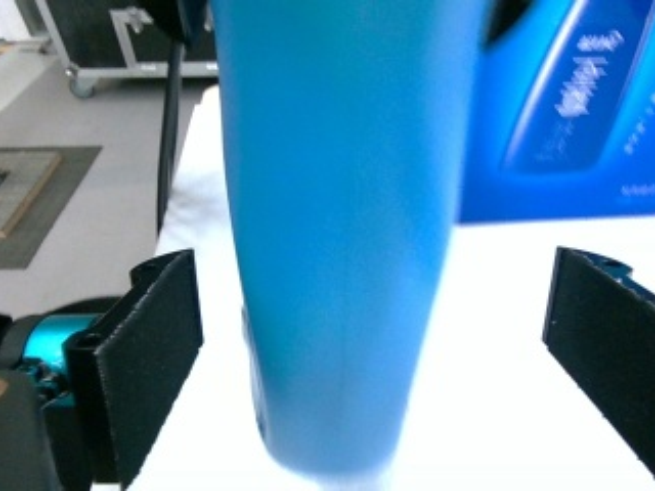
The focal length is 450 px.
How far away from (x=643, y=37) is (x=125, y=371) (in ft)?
0.96

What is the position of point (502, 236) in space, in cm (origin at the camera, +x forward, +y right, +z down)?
(31.9, 12.5, -0.7)

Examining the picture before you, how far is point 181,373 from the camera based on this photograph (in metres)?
0.09

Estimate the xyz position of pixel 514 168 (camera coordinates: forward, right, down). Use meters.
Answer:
(0.292, 0.123, -0.050)

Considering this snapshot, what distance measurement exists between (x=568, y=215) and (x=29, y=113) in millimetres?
2086

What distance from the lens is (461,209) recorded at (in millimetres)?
316

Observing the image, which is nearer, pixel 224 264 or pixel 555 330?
pixel 555 330

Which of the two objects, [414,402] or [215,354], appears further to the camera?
[215,354]

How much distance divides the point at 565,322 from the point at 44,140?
1.95m

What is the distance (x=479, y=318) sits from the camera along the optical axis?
10.55 inches

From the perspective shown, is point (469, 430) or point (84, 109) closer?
point (469, 430)

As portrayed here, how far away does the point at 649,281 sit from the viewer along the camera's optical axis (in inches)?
11.36

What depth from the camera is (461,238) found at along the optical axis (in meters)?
0.32

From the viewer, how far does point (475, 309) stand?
27.2 cm

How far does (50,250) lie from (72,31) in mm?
919

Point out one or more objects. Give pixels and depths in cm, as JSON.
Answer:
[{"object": "blue carton", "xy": [598, 113], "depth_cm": 26.7}]

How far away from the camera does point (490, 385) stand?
0.778 ft

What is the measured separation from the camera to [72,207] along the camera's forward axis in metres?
1.36
